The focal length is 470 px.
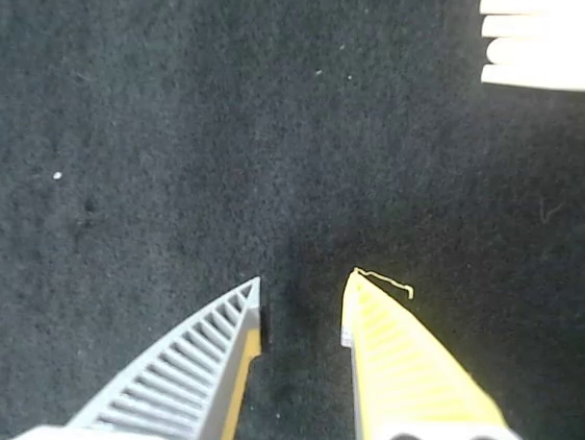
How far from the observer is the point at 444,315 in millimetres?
126

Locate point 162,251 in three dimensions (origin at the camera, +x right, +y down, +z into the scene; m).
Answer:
(-0.037, 0.009, 0.135)

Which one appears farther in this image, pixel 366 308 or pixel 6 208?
pixel 6 208

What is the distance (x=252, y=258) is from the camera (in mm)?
131

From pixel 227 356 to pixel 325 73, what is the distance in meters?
0.074

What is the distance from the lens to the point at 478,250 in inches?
4.85

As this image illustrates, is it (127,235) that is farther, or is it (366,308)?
(127,235)

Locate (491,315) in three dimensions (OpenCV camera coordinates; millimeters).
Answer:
(52, 25, 125)

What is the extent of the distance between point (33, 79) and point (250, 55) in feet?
0.205

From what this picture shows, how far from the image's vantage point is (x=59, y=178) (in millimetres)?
136

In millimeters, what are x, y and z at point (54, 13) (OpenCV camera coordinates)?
(-65, -57, 130)

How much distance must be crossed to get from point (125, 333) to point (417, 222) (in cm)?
9.0

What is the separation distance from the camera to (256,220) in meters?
0.130

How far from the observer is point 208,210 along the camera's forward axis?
13.1cm

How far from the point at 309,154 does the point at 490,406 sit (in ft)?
0.236

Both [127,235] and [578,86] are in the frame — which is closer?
[578,86]

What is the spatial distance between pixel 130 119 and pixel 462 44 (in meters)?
0.089

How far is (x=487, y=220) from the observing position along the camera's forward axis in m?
0.122

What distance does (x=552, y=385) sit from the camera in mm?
125

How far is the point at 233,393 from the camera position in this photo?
0.099 meters

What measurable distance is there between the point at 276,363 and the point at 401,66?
0.087m
